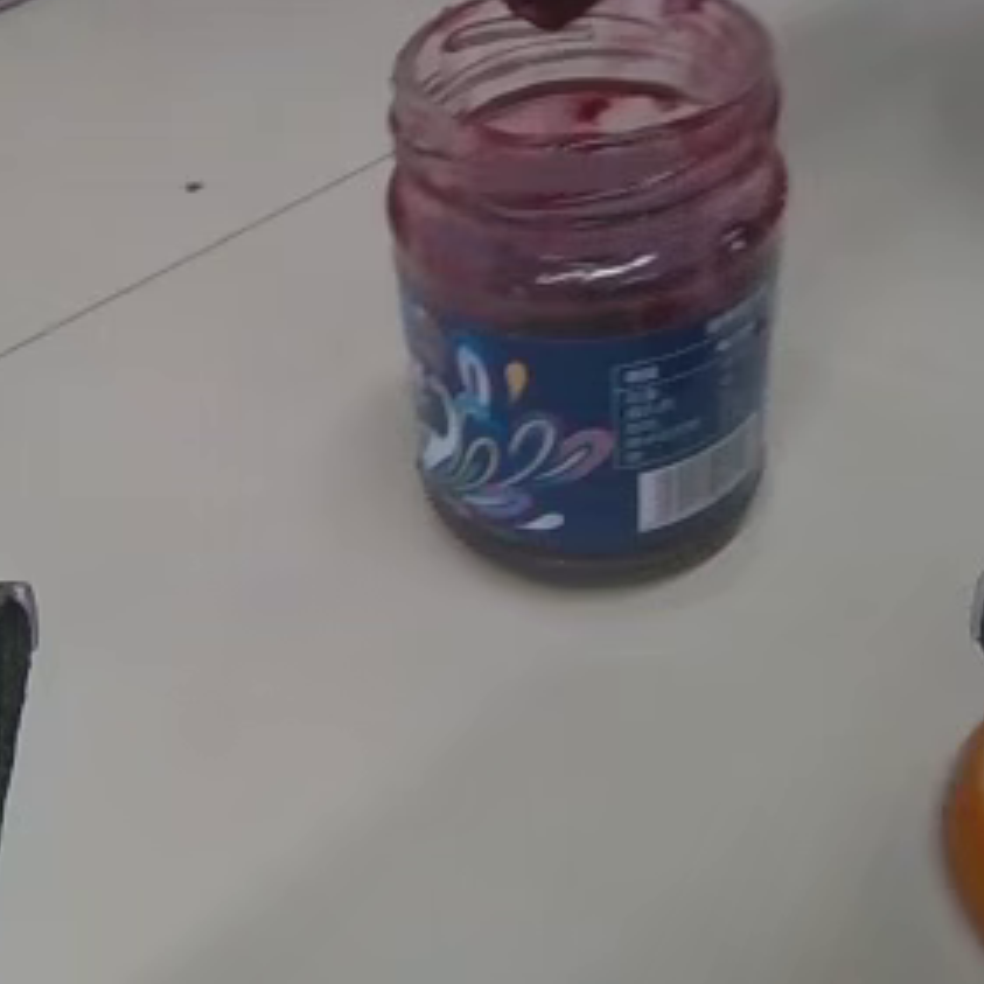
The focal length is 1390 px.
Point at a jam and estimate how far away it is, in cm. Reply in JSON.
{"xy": [586, 190], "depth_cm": 17.3}
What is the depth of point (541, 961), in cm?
17.7
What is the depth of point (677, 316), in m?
0.186
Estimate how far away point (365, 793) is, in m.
0.199
